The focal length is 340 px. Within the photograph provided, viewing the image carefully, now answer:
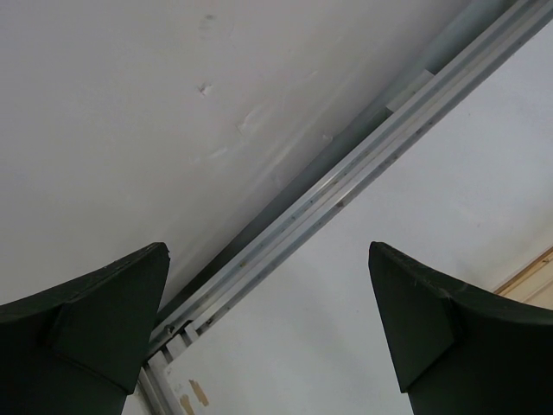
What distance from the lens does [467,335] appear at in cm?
7.2

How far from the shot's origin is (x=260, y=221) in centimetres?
44.9

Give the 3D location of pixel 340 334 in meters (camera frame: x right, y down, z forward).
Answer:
(0.058, 0.117, 0.323)

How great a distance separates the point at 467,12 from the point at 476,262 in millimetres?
366

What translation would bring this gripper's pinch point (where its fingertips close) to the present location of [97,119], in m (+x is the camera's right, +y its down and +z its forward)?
(-0.112, -0.076, 0.067)

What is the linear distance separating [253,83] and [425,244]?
21.8cm

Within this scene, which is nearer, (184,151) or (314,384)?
(184,151)

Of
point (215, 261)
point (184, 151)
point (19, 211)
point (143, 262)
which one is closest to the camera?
point (143, 262)

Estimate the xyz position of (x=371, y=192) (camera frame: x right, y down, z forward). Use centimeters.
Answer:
(9.8, -2.1, 35.8)

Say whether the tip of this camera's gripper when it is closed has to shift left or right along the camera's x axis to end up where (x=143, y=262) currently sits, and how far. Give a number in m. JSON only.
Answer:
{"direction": "left", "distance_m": 0.045}

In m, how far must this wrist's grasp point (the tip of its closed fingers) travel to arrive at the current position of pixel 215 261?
0.317

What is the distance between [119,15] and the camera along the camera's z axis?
184mm

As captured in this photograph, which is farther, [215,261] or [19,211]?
[215,261]

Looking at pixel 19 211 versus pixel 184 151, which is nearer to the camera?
pixel 19 211

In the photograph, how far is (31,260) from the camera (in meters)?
0.260

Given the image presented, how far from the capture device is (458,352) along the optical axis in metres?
0.075

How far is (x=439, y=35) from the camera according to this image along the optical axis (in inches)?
17.98

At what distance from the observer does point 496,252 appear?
0.304 metres

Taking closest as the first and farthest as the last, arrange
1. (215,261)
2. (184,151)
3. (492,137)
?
(184,151), (492,137), (215,261)

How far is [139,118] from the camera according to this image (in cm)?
23.6

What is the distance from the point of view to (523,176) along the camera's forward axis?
316 mm

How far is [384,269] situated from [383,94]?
387mm

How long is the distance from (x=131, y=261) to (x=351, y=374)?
0.856 ft

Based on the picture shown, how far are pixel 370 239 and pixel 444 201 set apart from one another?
0.081 meters

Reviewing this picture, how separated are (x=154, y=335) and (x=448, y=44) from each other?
0.541m

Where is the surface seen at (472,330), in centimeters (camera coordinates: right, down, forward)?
(4.0, 2.5, 7.0)

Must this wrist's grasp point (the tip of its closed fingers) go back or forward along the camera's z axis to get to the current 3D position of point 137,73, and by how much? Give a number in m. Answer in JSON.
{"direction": "forward", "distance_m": 0.063}
